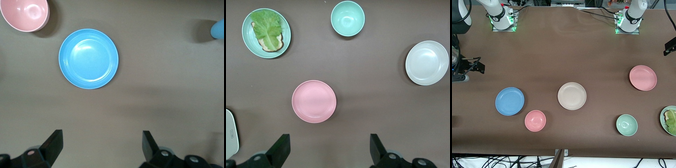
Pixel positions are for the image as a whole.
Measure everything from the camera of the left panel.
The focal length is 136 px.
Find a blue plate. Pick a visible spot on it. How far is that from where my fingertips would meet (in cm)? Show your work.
Where the fingertips would meet: at (103, 133), depth ≈ 16.4 cm
Blue plate: at (88, 58), depth ≈ 47.1 cm
Ahead = object depth − fingertip depth = 47.1 − 16.4 = 30.7 cm
Right of the fingertips ≈ -7.4 cm
Down from the fingertips ≈ -15.1 cm
Distance = √(ahead² + right² + down²) = √(30.7² + (-7.4)² + (-15.1)²) = 35.0 cm
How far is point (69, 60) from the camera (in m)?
0.466
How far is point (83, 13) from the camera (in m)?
0.448
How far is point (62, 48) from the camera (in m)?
0.450
